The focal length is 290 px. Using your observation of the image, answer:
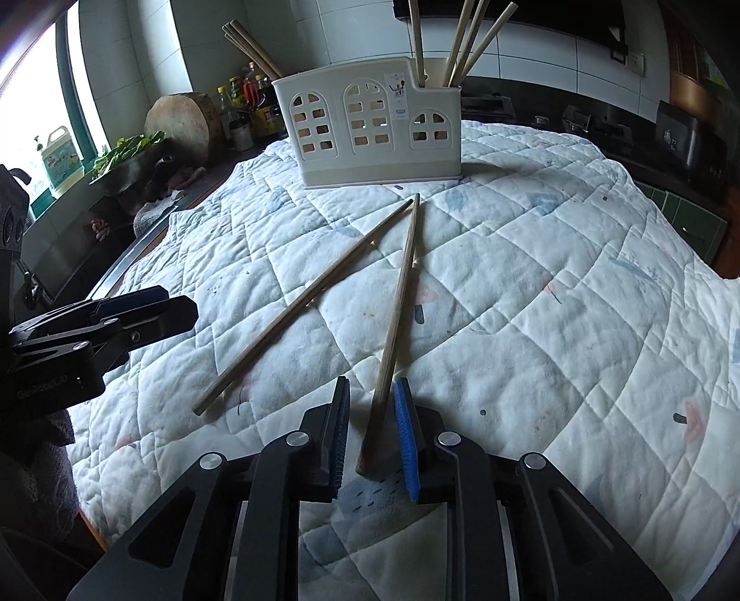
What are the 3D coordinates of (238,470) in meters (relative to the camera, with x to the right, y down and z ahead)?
(-0.038, 0.045, 0.068)

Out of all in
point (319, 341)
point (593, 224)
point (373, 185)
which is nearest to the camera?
point (319, 341)

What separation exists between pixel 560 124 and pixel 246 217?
1033mm

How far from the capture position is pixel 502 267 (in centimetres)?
17.8

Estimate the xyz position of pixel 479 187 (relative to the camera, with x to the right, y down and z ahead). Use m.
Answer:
(0.116, -0.133, 0.261)

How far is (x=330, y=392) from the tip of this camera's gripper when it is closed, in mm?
22

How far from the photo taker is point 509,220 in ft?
0.709

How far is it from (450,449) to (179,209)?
2.109 ft

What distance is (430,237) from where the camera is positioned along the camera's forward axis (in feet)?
0.691

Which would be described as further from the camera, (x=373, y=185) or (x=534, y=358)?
(x=373, y=185)

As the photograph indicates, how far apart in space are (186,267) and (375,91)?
26.2 centimetres

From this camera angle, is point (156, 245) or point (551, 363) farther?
point (156, 245)

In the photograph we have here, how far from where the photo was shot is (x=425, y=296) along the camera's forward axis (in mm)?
170

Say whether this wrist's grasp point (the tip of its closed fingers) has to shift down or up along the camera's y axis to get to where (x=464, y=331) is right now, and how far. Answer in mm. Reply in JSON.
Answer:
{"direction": "up", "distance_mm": 28}

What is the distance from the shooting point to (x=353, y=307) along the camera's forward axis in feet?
0.566

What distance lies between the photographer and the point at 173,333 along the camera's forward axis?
118mm

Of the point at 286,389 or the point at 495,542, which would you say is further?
the point at 286,389

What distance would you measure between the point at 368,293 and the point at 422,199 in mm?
134

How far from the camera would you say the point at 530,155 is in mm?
324

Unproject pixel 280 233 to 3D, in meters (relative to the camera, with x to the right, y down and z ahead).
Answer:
(-0.083, -0.077, 0.252)

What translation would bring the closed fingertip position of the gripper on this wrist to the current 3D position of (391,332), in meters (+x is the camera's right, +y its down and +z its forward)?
(0.011, -0.027, 0.023)

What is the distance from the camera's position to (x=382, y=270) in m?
0.192

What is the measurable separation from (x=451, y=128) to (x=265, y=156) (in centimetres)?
41.1

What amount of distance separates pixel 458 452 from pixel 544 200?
0.895 ft

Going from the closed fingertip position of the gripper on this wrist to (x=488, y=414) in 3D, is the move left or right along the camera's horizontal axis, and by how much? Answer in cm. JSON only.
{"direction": "right", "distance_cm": 5.4}

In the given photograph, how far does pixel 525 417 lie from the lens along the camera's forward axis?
0.366 feet

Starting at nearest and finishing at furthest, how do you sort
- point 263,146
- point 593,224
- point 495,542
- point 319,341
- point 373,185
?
point 495,542 < point 319,341 < point 593,224 < point 373,185 < point 263,146
